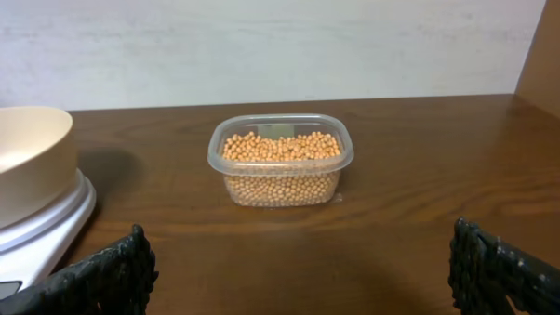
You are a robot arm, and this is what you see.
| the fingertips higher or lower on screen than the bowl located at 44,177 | lower |
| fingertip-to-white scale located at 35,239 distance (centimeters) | 30.8 |
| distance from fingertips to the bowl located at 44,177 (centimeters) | 28.8 |
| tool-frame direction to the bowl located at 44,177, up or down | down |
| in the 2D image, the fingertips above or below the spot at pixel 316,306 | above |
